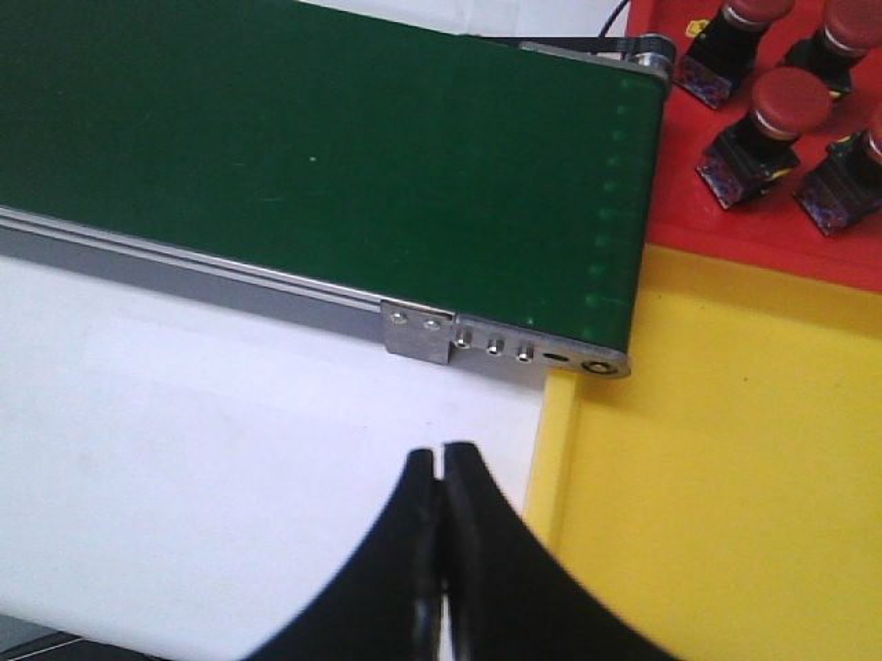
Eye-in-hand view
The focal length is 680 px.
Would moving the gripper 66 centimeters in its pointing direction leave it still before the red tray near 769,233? No.
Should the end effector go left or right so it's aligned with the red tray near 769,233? Right.
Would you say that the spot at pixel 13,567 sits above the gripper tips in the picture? No.
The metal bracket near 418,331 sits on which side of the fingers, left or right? Left.
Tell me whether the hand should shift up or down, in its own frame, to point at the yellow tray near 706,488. Down.
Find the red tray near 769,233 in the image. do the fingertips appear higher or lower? Lower.
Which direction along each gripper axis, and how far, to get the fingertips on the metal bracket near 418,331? 1.3 centimeters left, 4.7 centimeters down and 19.5 centimeters forward.
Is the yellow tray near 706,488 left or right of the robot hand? Right.
